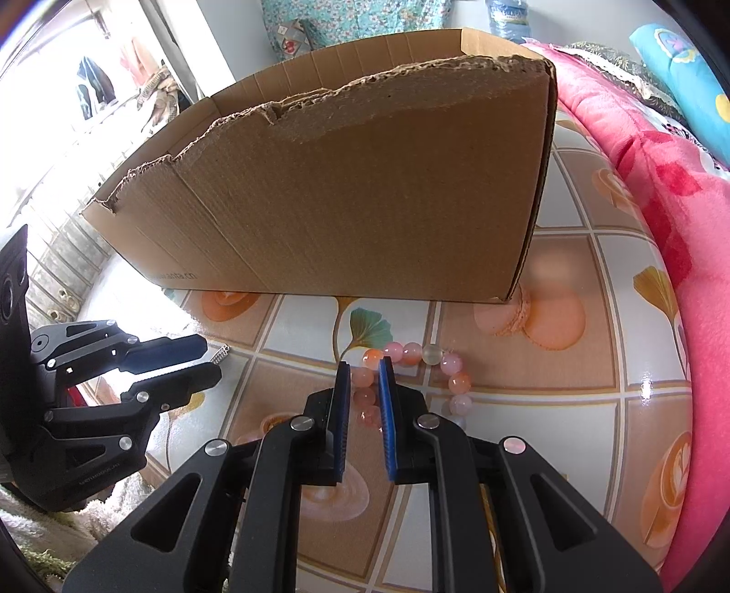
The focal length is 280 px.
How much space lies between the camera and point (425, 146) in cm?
7.2

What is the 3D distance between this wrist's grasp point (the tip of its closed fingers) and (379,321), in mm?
33

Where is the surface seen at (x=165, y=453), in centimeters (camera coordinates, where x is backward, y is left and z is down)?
(-13.2, 13.0, 10.0)

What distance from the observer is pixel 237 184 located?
9.7cm

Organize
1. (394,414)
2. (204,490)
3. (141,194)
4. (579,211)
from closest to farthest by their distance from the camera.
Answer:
(204,490) < (394,414) < (141,194) < (579,211)

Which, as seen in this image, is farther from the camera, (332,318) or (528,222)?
(332,318)

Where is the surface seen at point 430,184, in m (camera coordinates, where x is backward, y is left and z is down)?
(-0.084, -0.022, -0.038)

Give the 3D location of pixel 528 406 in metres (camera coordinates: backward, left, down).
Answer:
(-0.103, -0.074, 0.046)

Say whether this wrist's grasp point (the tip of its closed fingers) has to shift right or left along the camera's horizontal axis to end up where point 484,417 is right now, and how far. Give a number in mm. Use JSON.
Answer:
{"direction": "right", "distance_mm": 53}

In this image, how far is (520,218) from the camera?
0.09 meters

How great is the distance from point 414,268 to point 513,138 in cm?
7.3

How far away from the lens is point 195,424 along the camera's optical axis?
140 mm

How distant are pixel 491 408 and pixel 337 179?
0.11 metres

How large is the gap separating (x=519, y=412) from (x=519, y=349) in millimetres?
31

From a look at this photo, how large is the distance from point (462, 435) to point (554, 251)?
125 mm

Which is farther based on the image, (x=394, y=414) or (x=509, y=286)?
(x=509, y=286)

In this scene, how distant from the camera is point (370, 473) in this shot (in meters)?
0.11

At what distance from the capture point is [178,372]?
0.12 metres

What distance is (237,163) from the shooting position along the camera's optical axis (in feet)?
0.28

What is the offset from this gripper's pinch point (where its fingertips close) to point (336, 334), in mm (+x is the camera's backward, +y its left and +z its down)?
(-21, 15, -19)

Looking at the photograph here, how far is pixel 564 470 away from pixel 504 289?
3.58 inches

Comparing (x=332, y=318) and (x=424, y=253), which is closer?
(x=424, y=253)

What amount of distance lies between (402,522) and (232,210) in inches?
6.10

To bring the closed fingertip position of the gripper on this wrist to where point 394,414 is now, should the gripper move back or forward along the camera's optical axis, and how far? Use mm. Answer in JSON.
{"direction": "back", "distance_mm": 46}

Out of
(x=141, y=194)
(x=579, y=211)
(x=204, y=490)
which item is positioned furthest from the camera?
(x=579, y=211)

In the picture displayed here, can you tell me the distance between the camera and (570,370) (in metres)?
0.10

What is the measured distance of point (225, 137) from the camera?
77 millimetres
